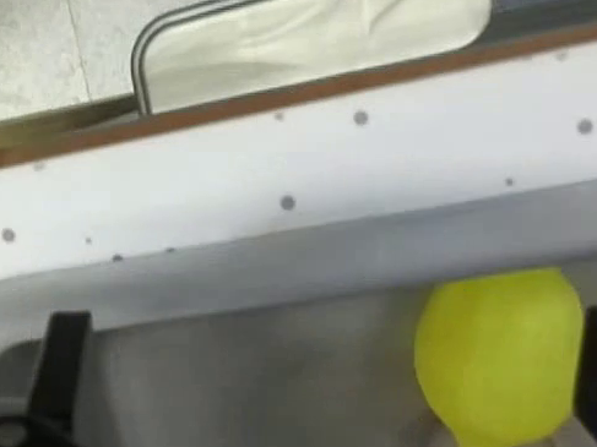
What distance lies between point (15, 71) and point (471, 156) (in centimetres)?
61.3

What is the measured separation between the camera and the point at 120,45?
721 mm

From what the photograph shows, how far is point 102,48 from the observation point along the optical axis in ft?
2.37

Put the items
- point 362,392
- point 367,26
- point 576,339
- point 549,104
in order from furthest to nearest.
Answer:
point 367,26 → point 362,392 → point 576,339 → point 549,104

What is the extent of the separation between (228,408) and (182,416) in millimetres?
14

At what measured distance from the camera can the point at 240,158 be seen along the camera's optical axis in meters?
0.19

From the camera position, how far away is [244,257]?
0.19 meters

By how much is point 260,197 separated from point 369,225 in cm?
2.4

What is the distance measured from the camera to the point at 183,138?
0.632ft

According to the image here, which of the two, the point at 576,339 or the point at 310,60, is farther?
the point at 310,60

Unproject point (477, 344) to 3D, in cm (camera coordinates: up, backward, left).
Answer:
(-2.8, -21.2, -4.0)

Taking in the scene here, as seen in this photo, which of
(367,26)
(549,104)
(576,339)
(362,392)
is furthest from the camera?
(367,26)

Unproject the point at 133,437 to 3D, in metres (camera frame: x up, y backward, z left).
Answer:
(-0.065, -0.266, 0.050)

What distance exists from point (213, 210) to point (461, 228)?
0.170ft

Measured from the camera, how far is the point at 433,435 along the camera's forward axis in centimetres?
26.1

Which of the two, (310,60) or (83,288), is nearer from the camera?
(83,288)

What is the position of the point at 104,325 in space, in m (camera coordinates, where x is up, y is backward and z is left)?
(-0.022, -0.191, 0.042)

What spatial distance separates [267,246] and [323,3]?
0.414 ft

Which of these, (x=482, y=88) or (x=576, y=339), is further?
(x=576, y=339)

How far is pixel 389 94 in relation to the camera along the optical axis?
0.621 feet

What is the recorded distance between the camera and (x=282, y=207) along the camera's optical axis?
19.4cm

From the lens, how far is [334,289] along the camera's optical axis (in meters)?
0.19
